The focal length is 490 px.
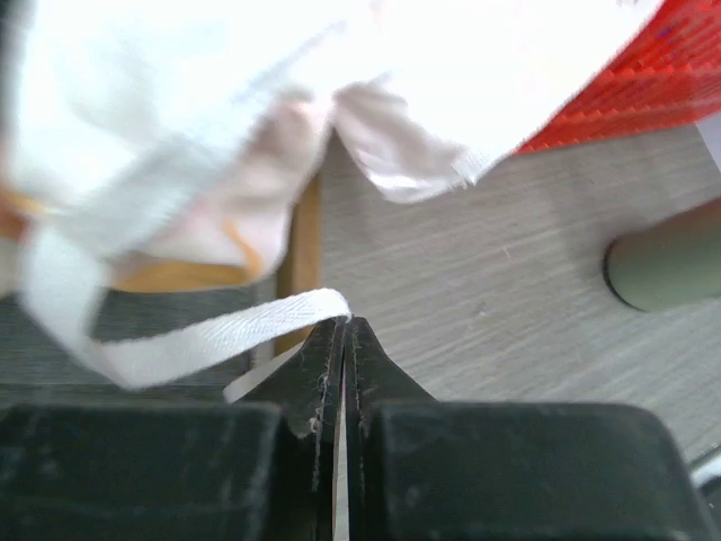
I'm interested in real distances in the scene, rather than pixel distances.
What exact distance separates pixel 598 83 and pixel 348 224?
0.156 meters

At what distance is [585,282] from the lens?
35.5cm

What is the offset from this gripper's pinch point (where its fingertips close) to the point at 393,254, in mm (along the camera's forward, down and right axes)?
(161, -28, 26)

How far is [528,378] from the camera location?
31.6 cm

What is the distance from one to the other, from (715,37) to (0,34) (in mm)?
285

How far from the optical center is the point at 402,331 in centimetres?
29.7

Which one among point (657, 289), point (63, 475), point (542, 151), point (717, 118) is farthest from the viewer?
point (717, 118)

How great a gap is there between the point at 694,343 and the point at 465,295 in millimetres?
199

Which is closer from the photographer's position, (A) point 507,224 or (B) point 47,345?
(B) point 47,345

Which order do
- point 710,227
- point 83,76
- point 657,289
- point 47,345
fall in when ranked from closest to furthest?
point 83,76, point 47,345, point 710,227, point 657,289

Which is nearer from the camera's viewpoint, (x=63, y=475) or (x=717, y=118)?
(x=63, y=475)

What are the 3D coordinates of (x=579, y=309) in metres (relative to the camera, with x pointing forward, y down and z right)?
(0.346, 0.028, 0.155)

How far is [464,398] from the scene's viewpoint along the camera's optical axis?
29.8cm

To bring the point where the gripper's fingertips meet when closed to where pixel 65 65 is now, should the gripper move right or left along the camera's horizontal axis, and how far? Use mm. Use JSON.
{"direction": "left", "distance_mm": 45}

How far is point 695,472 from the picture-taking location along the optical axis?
0.334 metres

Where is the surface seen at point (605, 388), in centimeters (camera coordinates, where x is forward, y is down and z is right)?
(33.4, 8.1, 16.8)

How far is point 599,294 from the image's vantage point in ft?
1.169

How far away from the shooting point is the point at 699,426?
0.352 m

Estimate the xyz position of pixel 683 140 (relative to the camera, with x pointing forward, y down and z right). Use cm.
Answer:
(44.0, -11.7, 29.1)

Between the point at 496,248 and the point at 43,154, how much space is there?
0.295 meters

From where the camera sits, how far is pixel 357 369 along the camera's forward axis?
9.8 centimetres

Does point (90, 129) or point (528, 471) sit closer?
point (528, 471)

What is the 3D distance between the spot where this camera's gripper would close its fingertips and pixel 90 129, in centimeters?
8.9

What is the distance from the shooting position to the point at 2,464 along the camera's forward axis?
3.1 cm

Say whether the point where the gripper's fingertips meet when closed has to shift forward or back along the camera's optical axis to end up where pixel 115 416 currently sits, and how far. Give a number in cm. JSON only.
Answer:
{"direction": "back", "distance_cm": 11.6}

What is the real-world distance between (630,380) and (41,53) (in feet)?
1.233

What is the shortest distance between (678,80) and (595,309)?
0.507 feet
